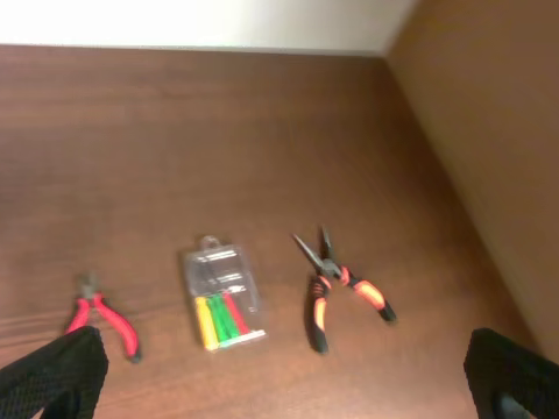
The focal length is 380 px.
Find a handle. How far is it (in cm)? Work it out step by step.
Pixel: (118, 321)
Edges: (99, 293), (140, 358)
Apparent size = √((140 - 99)² + (358 - 293)²) = 77 px
Actual size ≈ 8.2 cm
Depth = focal length × actual size / apparent size = 380 × 8.2 / 77 = 40.5 cm
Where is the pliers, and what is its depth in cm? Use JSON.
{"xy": [330, 269], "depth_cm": 48.5}
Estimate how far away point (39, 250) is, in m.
0.408
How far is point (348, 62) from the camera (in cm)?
72.1
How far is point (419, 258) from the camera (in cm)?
54.8
